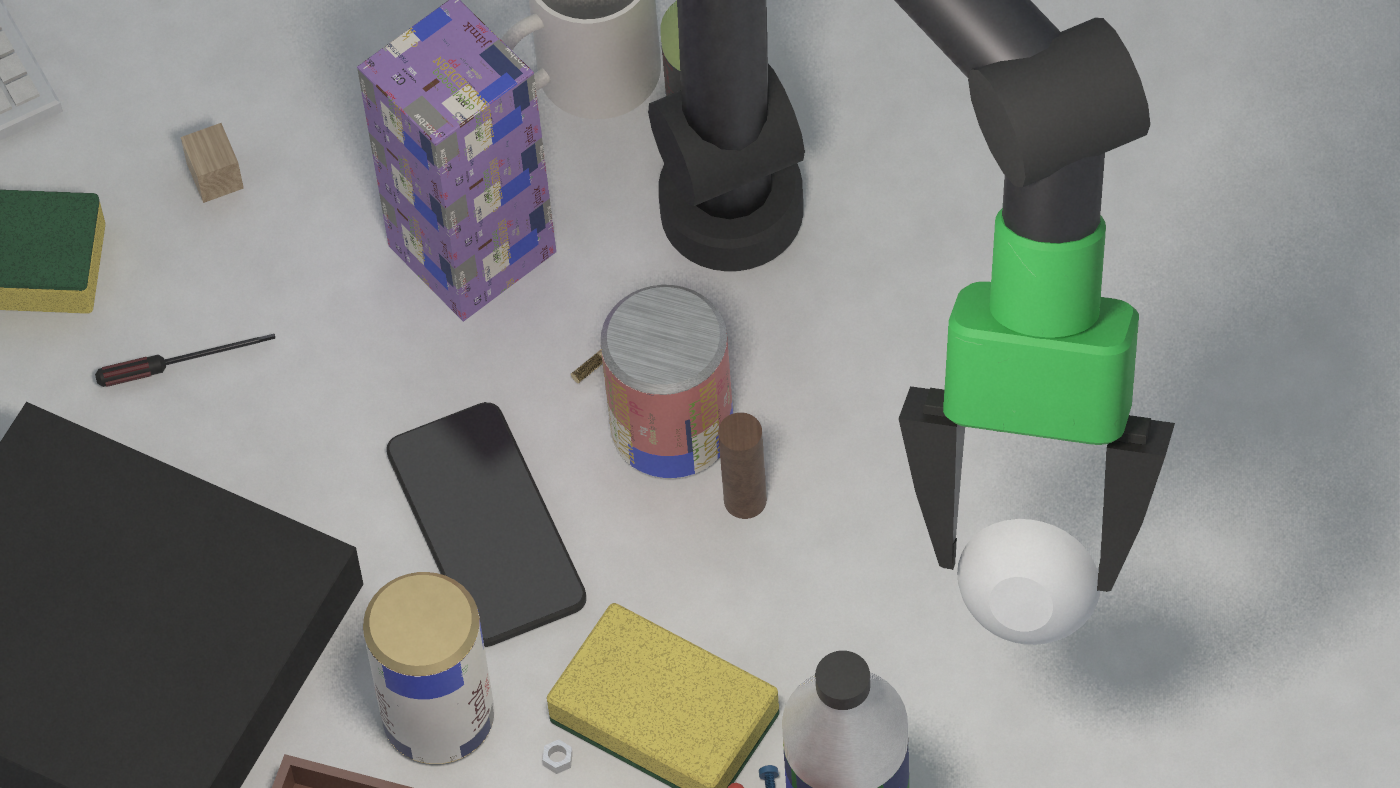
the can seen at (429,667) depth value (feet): 10.4
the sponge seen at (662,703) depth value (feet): 10.7
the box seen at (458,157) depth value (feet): 10.7
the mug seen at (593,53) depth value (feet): 11.2
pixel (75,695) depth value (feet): 10.7
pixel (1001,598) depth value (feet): 10.1
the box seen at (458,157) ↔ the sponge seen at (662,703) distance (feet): 1.1
